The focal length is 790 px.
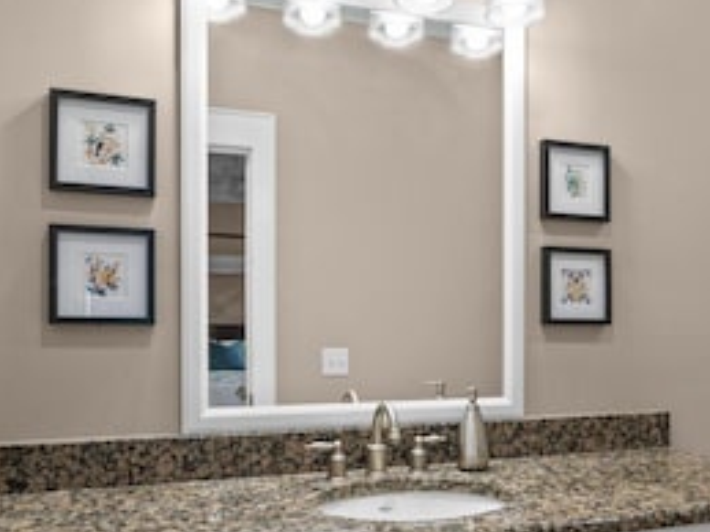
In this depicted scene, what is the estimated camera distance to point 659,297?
2135 mm

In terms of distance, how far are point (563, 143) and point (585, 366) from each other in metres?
0.58

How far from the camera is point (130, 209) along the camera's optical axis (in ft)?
5.65

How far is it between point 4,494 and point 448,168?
122 centimetres

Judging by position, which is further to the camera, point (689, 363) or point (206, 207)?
point (689, 363)

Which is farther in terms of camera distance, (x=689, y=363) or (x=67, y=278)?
(x=689, y=363)

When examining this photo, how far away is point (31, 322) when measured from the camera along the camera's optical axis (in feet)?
5.38

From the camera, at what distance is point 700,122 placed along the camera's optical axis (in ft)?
7.29

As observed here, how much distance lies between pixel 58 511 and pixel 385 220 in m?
0.95

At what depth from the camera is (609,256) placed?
2082 mm

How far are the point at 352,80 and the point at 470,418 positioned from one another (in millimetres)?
836

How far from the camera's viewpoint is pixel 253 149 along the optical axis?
5.99 ft

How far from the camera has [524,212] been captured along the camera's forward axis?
2013 millimetres

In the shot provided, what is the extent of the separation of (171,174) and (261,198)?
0.66 ft

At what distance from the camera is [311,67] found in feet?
6.22

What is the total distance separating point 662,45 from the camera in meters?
2.20

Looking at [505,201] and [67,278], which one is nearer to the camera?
[67,278]

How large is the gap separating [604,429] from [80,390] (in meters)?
1.28

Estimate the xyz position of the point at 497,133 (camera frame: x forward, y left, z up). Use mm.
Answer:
(2025, -362, 325)

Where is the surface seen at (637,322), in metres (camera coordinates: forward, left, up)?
(2.10, -0.76, -0.16)

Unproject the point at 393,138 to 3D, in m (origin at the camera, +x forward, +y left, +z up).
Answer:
(1.94, -0.10, 0.30)
